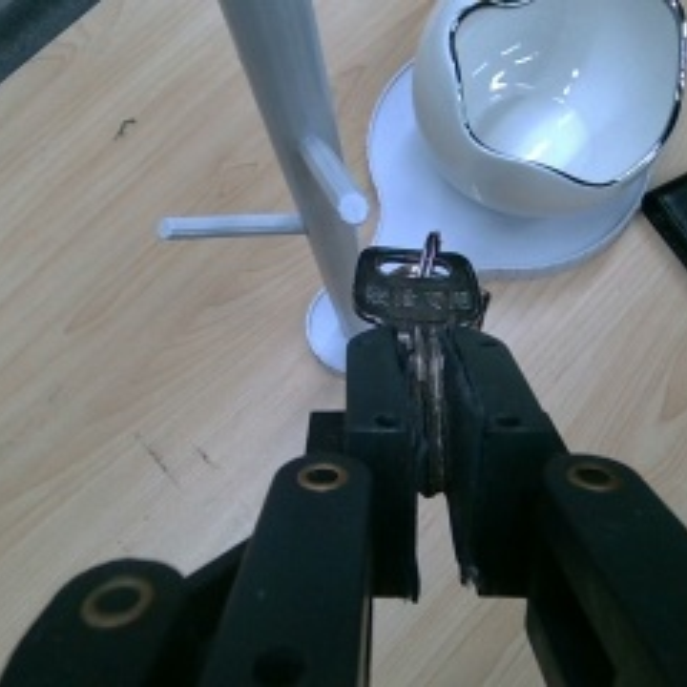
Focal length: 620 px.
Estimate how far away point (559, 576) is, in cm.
7.3
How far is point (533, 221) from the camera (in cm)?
35.4
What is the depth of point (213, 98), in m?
0.411
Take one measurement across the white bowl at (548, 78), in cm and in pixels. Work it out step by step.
Actual span ≈ 13.0 cm
Opposite edges: (416, 108), (676, 108)
Span in pixels = 676 - 416 = 260 px
